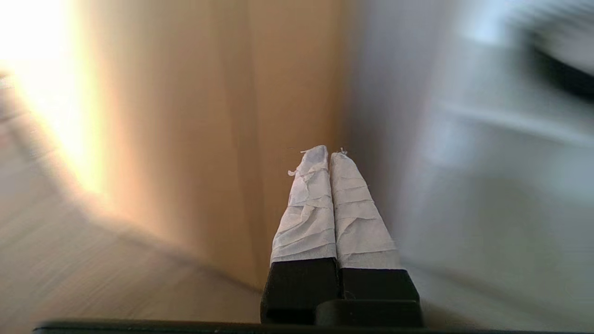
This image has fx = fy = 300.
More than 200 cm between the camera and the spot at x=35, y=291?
no
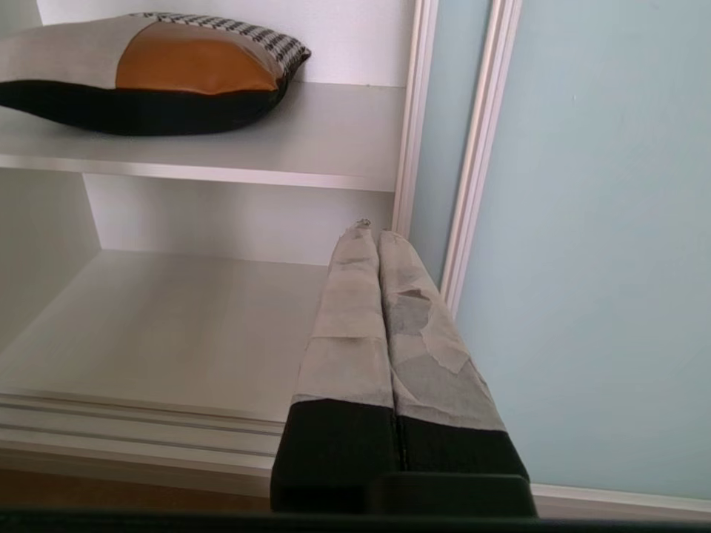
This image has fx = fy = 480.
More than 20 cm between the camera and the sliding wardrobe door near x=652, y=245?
yes
